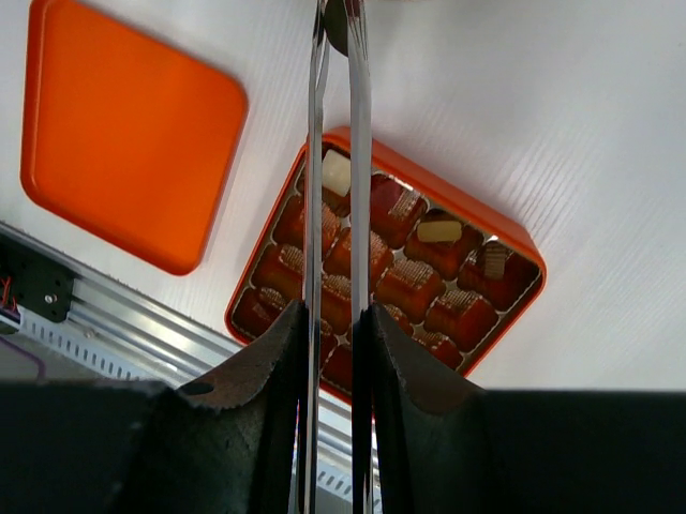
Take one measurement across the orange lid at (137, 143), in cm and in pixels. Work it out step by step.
Physical span ≈ 18.9 cm
Endpoints: (26, 88), (223, 186)
Span in the image = √((223 - 26)² + (186 - 88)²) = 220 px
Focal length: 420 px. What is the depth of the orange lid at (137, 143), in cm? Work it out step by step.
Distance from the camera = focal length × physical span / span in the image = 420 × 18.9 / 220 = 36.1 cm
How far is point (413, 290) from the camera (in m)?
0.306
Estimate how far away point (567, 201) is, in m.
0.299
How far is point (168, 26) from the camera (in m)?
0.311
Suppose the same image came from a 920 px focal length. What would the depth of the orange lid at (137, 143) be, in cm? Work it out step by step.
Distance from the camera = focal length × physical span / span in the image = 920 × 18.9 / 220 = 79.0 cm
